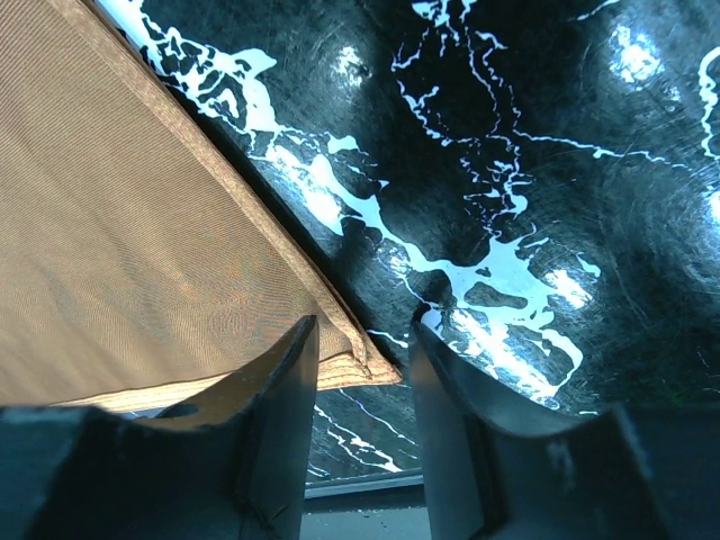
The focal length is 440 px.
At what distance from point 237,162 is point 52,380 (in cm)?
25.8

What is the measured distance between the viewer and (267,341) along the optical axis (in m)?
0.18

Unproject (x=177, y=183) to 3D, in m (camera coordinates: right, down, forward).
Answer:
(-0.055, -0.027, 0.129)

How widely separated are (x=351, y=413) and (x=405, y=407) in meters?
0.03

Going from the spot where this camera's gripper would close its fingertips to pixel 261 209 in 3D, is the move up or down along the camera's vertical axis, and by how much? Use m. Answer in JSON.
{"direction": "up", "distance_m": 0.038}

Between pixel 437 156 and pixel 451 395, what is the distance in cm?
5.4

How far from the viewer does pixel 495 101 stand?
90 millimetres

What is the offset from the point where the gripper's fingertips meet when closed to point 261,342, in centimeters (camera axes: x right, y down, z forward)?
(-4.1, 0.9, 3.2)

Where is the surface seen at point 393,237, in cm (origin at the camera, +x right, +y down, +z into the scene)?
(0.8, -1.0, 12.4)

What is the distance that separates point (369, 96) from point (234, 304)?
0.328ft

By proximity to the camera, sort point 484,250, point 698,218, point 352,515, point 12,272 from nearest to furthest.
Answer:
point 698,218 < point 484,250 < point 12,272 < point 352,515

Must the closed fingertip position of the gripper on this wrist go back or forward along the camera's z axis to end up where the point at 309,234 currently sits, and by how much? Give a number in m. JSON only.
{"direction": "back", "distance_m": 0.018}

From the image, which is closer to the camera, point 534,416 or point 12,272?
point 534,416

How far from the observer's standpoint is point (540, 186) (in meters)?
0.10

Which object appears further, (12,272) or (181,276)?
(12,272)

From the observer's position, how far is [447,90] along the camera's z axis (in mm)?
91

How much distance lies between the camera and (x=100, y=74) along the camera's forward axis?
0.11 metres

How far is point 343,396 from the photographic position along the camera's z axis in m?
0.20

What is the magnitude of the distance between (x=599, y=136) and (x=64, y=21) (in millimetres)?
122

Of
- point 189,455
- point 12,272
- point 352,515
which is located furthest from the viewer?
point 352,515

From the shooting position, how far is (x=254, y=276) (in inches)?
5.93

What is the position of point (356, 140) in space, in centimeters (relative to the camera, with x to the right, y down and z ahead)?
(-0.2, -3.2, 10.5)

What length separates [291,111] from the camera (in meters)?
0.10

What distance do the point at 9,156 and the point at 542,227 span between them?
0.537ft

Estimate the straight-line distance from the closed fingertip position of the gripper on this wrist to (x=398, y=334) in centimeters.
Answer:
1.5

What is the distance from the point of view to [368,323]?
6.08 inches
